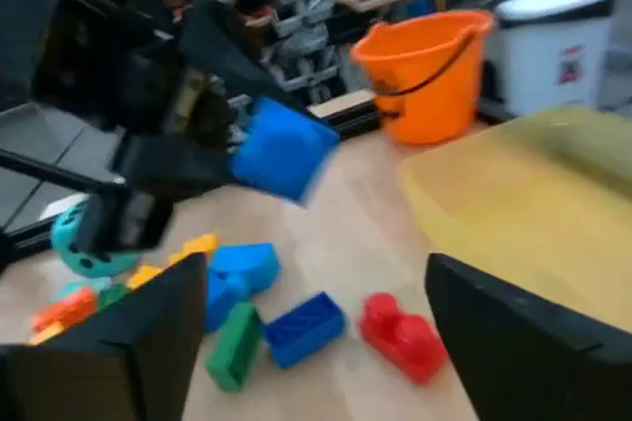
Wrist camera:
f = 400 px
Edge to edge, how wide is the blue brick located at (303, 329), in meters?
Approx. 0.037 m
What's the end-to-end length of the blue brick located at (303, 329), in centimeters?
Approx. 6.3 cm
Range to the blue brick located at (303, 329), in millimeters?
Approx. 309 mm
